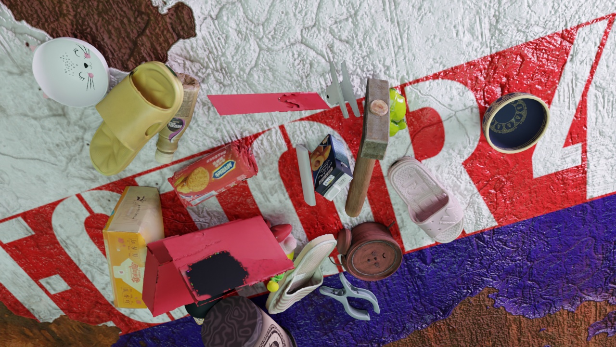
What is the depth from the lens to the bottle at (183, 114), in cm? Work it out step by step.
Edge pixels: (189, 75), (162, 163)
Physical size across the view ≈ 16.3 cm
Size in pixels = √((189 − 162)² + (163 − 75)²) = 92 px
Focal length ≈ 440 px
Depth = focal length × physical size / size in pixels = 440 × 16.3 / 92 = 78.0 cm
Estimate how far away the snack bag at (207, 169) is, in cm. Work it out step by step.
Edge pixels: (176, 193), (252, 153)
Physical size across the view ≈ 16.2 cm
Size in pixels = √((252 − 176)² + (193 − 153)²) = 86 px
Depth = focal length × physical size / size in pixels = 440 × 16.2 / 86 = 82.9 cm
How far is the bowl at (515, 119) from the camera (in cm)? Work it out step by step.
Edge pixels: (482, 122), (548, 122)
Physical size across the view ≈ 12.1 cm
Size in pixels = 548 − 482 = 66 px
Depth = focal length × physical size / size in pixels = 440 × 12.1 / 66 = 80.7 cm
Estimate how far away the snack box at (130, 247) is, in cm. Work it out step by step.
Edge pixels: (133, 185), (133, 308)
Physical size across the view ≈ 24.0 cm
Size in pixels = 308 − 185 = 123 px
Depth = focal length × physical size / size in pixels = 440 × 24.0 / 123 = 85.9 cm
